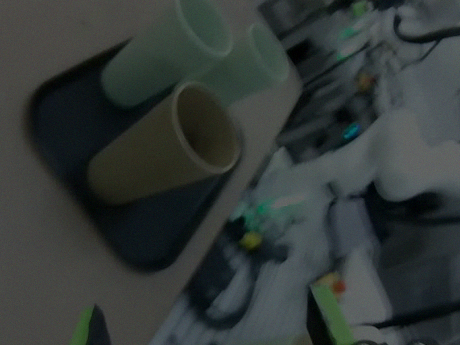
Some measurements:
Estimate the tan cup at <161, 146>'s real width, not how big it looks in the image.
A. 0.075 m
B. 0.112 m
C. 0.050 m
A.
